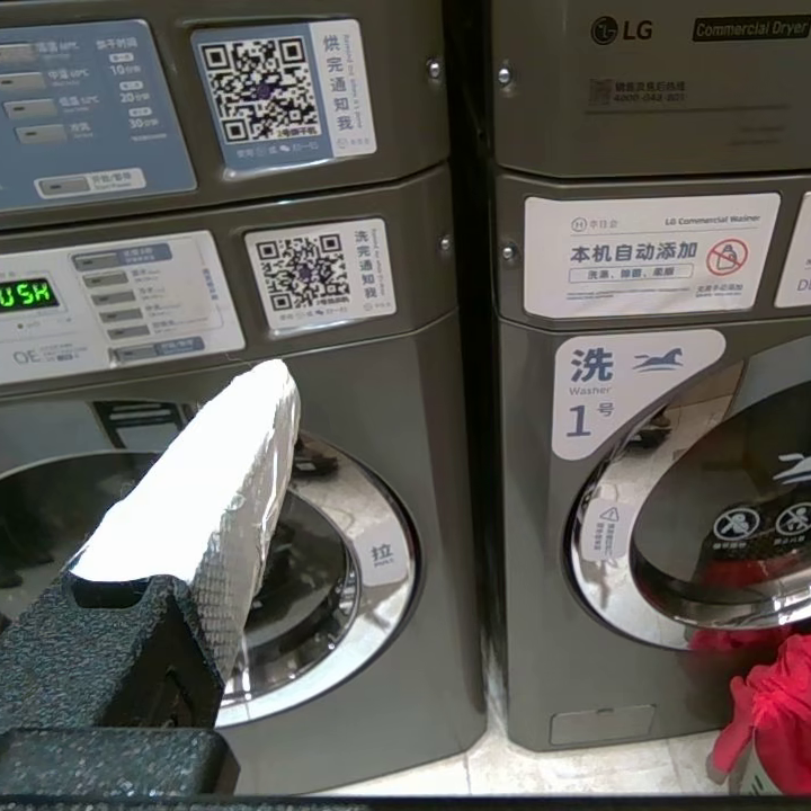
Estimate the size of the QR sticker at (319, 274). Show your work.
Actual size ≈ 9.9 cm
Edges: (258, 285), (389, 263)
Size in pixels = √((389 − 258)² + (285 − 263)²) = 133 px
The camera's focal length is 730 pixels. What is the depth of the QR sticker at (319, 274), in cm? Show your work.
Distance from the camera = focal length × actual size / size in pixels = 730 × 9.9 / 133 = 54.3 cm
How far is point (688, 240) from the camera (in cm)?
55.9
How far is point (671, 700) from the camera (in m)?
1.086
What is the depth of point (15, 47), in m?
0.407
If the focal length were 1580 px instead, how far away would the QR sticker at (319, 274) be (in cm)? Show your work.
Distance from the camera = focal length × actual size / size in pixels = 1580 × 9.9 / 133 = 117.6 cm
